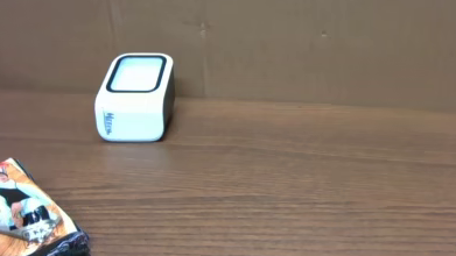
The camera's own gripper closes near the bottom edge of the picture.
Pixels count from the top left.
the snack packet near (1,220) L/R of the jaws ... left
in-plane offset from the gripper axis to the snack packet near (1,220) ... 21.7 centimeters left, 13.0 centimeters down
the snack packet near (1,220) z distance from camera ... 30.0 centimeters
